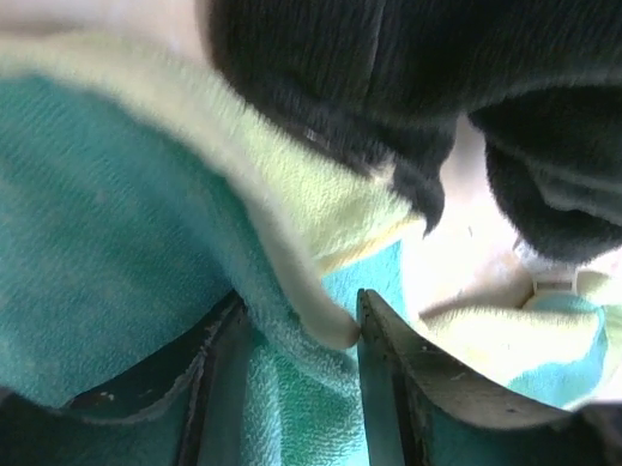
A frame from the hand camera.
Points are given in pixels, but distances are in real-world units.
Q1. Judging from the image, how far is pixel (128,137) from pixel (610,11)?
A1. Straight line: 96 mm.

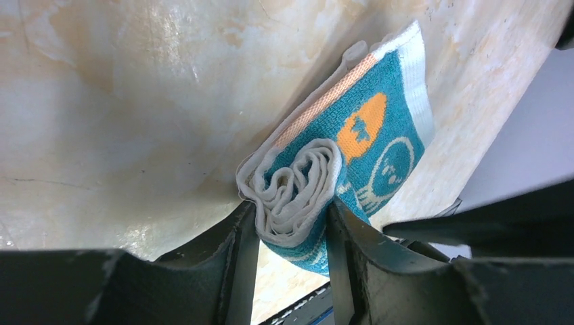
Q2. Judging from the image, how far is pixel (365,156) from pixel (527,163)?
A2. Straight line: 696 mm.

